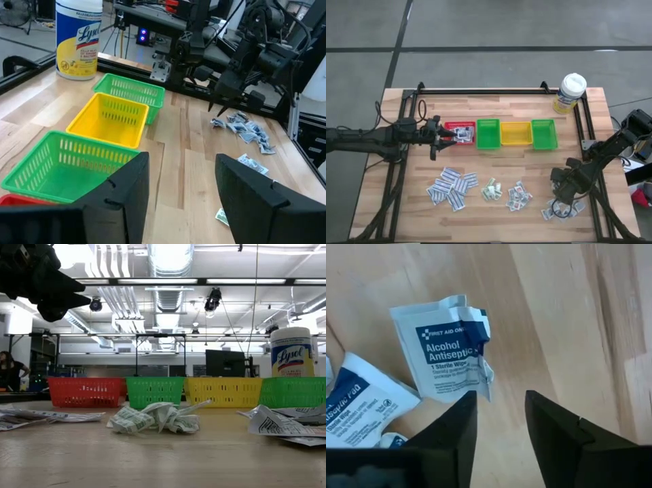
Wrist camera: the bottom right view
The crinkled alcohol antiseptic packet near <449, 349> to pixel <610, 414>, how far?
About 112 millimetres
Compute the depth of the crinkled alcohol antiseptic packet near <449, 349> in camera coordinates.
About 92 millimetres
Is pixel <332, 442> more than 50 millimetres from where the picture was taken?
Yes
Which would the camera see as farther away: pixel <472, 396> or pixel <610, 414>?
Pixel <610, 414>
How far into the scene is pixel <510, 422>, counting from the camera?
About 133 millimetres
